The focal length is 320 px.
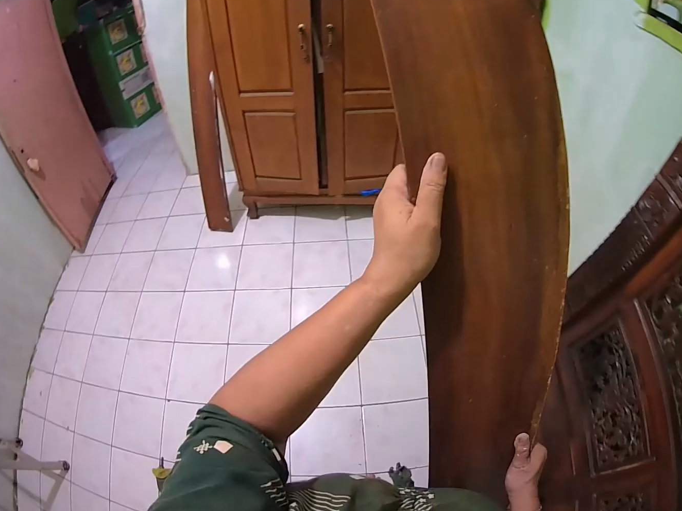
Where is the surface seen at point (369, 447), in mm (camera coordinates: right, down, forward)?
(112, 747, 1066)

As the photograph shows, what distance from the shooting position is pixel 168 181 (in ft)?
6.57

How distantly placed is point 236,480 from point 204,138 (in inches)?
61.56

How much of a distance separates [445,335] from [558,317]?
0.13m

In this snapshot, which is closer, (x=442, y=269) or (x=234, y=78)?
(x=442, y=269)

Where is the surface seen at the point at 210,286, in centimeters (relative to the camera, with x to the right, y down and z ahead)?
(-66.0, 16.1, 150.5)

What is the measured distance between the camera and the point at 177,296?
1449 millimetres

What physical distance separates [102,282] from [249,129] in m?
1.21

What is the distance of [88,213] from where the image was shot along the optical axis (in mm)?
1684

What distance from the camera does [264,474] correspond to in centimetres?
20.9

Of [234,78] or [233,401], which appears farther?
[234,78]

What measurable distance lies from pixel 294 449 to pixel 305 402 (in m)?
1.02

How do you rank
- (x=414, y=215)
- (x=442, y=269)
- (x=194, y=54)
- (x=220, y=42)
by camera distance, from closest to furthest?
(x=414, y=215)
(x=442, y=269)
(x=220, y=42)
(x=194, y=54)

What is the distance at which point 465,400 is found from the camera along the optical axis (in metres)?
0.32

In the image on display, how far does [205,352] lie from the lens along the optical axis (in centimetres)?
131.3

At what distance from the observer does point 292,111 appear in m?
1.23

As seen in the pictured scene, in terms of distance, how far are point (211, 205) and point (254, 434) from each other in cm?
156.0

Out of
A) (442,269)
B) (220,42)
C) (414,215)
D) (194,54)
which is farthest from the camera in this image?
(194,54)

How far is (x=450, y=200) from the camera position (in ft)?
0.85

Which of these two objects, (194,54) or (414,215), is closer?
(414,215)

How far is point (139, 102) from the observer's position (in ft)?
8.21

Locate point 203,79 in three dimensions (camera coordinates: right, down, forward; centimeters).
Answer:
(-65.0, -82.8, 122.2)

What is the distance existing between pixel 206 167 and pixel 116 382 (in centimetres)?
116.6
